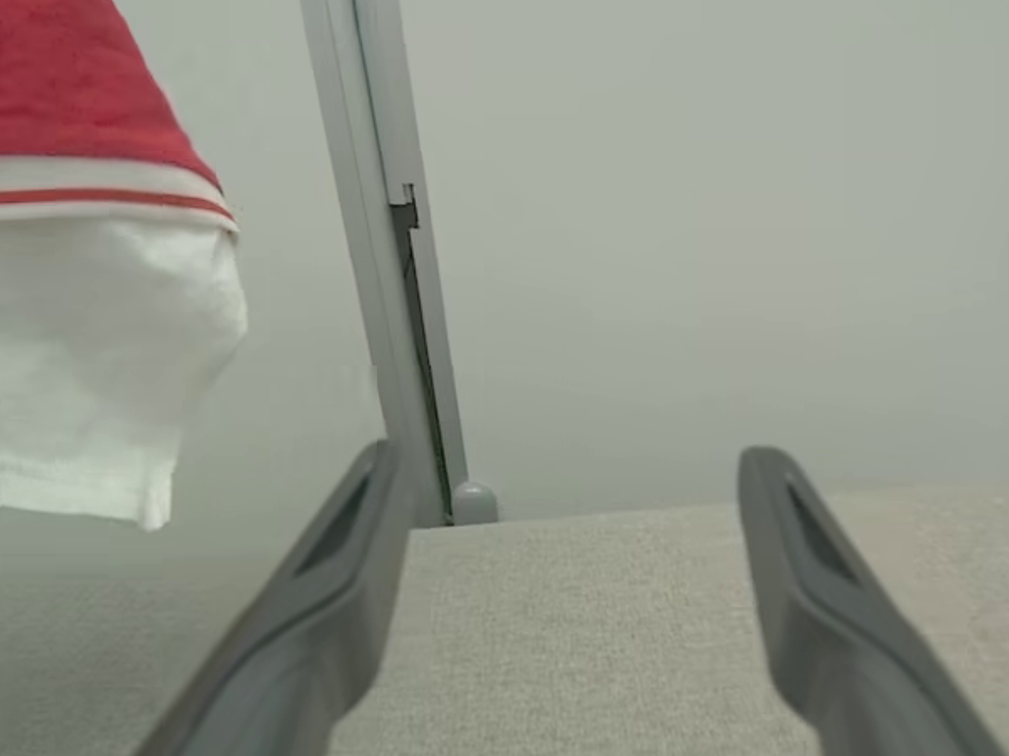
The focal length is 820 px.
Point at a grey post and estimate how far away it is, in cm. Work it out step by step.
Pixel: (366, 165)
Edge pixels: (337, 184), (423, 168)
Span in pixels = sqrt((423 - 337)^2 + (184 - 168)^2) = 87 px
True span ≈ 6.6 cm
Distance = focal length * true span / span in pixels = 820 * 6.6 / 87 = 62.2 cm
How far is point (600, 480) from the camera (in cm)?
71.4
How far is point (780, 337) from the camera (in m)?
0.661
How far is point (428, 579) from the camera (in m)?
0.379
